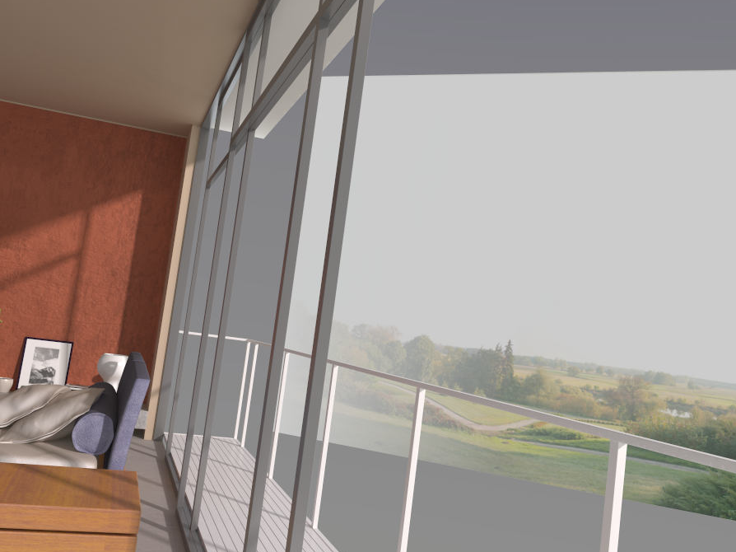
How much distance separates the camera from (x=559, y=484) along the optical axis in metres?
21.8

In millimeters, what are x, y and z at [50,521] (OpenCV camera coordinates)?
(-1045, 807, 2388)

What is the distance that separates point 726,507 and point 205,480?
1912cm

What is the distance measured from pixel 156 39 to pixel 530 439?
1937 centimetres

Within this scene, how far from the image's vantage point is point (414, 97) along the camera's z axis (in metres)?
24.9

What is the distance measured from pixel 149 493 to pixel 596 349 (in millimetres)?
18791

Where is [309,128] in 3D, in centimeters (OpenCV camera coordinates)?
(-21, -53, 262)

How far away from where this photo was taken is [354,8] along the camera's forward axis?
4.30 metres

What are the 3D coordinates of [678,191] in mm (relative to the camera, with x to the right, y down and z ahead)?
(9108, -2477, 21624)

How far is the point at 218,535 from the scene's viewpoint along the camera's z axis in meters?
4.00

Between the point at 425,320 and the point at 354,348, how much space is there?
103 inches

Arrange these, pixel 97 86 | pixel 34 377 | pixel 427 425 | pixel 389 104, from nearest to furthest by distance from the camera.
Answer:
1. pixel 97 86
2. pixel 34 377
3. pixel 427 425
4. pixel 389 104

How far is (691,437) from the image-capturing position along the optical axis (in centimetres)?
2072

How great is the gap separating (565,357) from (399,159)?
27.8 ft

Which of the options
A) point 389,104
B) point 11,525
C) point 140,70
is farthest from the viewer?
point 389,104

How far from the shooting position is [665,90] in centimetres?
2210

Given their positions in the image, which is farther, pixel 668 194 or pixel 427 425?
pixel 427 425

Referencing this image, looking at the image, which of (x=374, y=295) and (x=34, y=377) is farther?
(x=374, y=295)

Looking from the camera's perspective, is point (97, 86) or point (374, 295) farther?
point (374, 295)

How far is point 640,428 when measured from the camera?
21193 millimetres

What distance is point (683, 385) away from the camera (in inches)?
825

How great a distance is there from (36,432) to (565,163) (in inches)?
842

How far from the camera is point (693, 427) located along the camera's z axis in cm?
2073
